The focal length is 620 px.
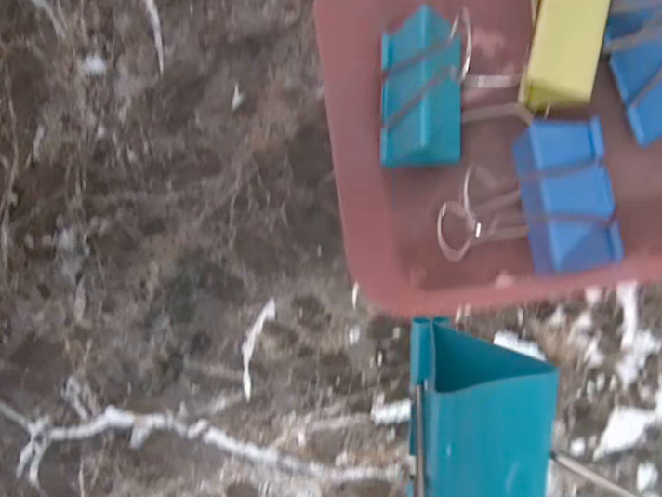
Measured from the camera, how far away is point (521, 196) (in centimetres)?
24.2

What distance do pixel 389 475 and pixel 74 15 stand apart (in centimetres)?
25.9

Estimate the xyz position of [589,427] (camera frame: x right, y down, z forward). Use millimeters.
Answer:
(100, 65, 226)

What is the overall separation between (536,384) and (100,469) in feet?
0.870

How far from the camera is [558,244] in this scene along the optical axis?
213 millimetres

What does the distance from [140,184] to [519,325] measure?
0.189 meters

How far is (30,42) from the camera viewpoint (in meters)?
0.350

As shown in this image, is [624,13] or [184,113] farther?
[184,113]

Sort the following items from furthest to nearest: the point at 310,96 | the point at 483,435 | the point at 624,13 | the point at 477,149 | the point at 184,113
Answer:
the point at 184,113
the point at 310,96
the point at 477,149
the point at 624,13
the point at 483,435

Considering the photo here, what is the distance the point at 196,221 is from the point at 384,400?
11.7 cm

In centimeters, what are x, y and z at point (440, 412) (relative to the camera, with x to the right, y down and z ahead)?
(1.9, 2.6, 10.3)

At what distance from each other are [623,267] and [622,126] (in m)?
0.051

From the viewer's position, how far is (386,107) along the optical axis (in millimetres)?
257

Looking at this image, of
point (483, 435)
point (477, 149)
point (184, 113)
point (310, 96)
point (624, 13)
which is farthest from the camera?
point (184, 113)

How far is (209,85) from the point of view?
305 millimetres

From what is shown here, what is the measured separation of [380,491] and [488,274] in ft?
0.318

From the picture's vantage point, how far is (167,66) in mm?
315

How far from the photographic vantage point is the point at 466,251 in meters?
0.249

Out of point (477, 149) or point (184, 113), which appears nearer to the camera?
point (477, 149)

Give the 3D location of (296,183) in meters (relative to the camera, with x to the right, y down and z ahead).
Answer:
(-0.013, -0.026, 0.284)

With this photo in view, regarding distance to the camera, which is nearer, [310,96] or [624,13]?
[624,13]

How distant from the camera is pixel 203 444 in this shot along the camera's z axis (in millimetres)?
293

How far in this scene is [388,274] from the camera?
0.244 m
